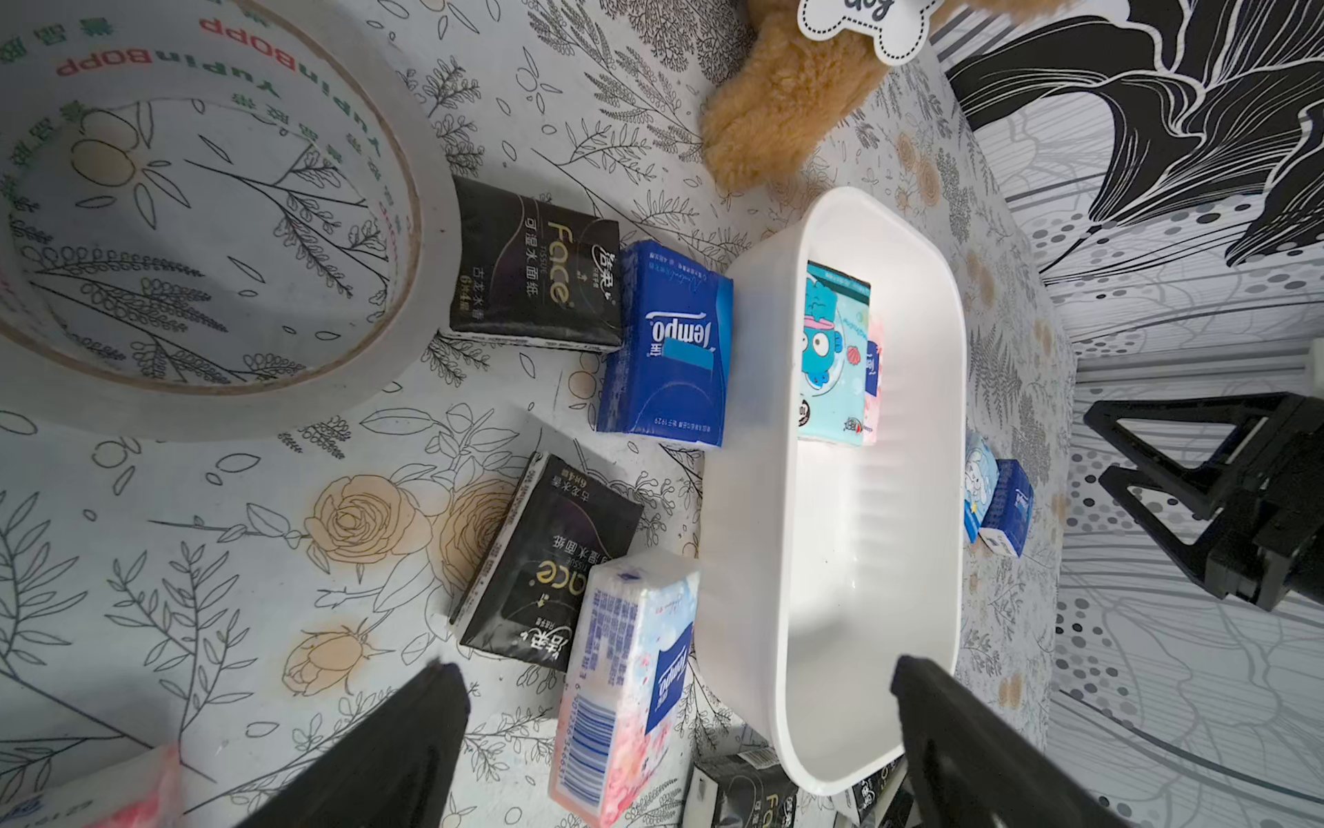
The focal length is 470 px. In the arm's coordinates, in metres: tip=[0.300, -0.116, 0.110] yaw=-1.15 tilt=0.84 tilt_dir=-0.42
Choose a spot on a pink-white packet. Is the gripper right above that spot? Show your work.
Pink-white packet: pixel (126, 795)
Spot straight below the gripper: (521, 588)
Error right in the picture ≈ -0.087 m
Error up in the picture ≈ -0.027 m
Picture right, in the arm's axes = (cos(yaw), sin(yaw)) = (cos(-1.15), sin(-1.15)) = (0.408, -0.913)
Picture up, in the arm's axes = (-sin(yaw), cos(yaw)) = (0.913, 0.408)
Move = error right × picture right + error up × picture up = -0.087 × (0.408, -0.913) + (-0.027) × (0.913, 0.408) = (-0.060, 0.068) m
Goal = tip + move = (0.300, -0.116) + (-0.060, 0.068) = (0.240, -0.048) m
Length of the move = √((-0.060)² + 0.068²) = 0.091 m
Lined up (within 0.02 m)? 0.091 ≥ 0.02, so no
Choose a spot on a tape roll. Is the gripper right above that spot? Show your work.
Tape roll: pixel (232, 245)
Spot straight below the gripper: (521, 588)
Error right in the picture ≈ -0.076 m
Error up in the picture ≈ 0.097 m
Picture right, in the arm's axes = (cos(yaw), sin(yaw)) = (cos(-1.15), sin(-1.15)) = (0.408, -0.913)
Picture up, in the arm's axes = (-sin(yaw), cos(yaw)) = (0.913, 0.408)
Move = error right × picture right + error up × picture up = -0.076 × (0.408, -0.913) + 0.097 × (0.913, 0.408) = (0.058, 0.109) m
Goal = tip + move = (0.300, -0.116) + (0.058, 0.109) = (0.358, -0.007) m
Length of the move = √(0.058² + 0.109²) = 0.123 m
Lined up (within 0.02 m)? 0.123 ≥ 0.02, so no
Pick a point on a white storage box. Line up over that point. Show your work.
White storage box: pixel (834, 536)
Spot straight below the gripper: (521, 588)
Error right in the picture ≈ 0.215 m
Error up in the picture ≈ -0.012 m (as if seen from straight overhead; perspective puts the point's pixel above the landing spot)
Picture right, in the arm's axes = (cos(yaw), sin(yaw)) = (cos(-1.15), sin(-1.15)) = (0.408, -0.913)
Picture up, in the arm's axes = (-sin(yaw), cos(yaw)) = (0.913, 0.408)
Move = error right × picture right + error up × picture up = 0.215 × (0.408, -0.913) + (-0.012) × (0.913, 0.408) = (0.077, -0.201) m
Goal = tip + move = (0.300, -0.116) + (0.077, -0.201) = (0.377, -0.317) m
Length of the move = √(0.077² + (-0.201)²) = 0.215 m
Lined up to begin with (within 0.02 m)? 0.215 ≥ 0.02, so no
